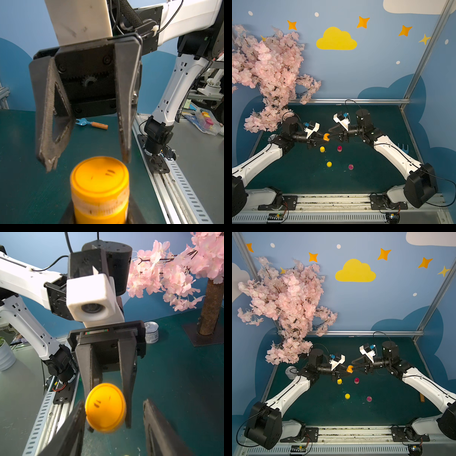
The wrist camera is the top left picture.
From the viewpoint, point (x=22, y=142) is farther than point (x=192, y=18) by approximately 17.7cm.
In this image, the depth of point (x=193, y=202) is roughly 37.9cm.
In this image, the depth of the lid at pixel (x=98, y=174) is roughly 6.3cm.
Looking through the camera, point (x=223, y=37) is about 33.9cm away.
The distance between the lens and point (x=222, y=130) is 72.6cm.
